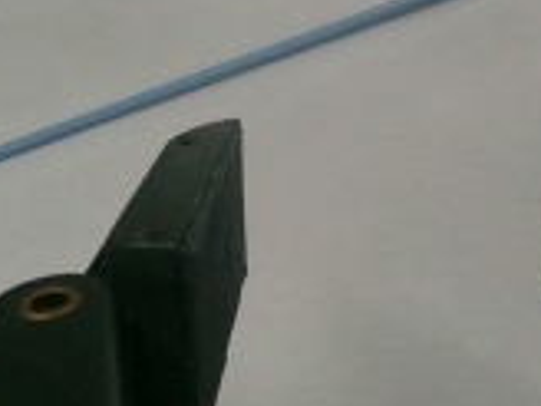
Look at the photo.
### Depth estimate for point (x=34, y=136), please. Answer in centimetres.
24.7

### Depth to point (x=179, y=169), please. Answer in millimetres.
92

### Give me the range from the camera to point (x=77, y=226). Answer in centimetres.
23.0

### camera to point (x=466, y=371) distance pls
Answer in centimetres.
17.6

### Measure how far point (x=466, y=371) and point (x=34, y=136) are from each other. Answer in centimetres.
15.8

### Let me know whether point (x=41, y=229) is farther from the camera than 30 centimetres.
no

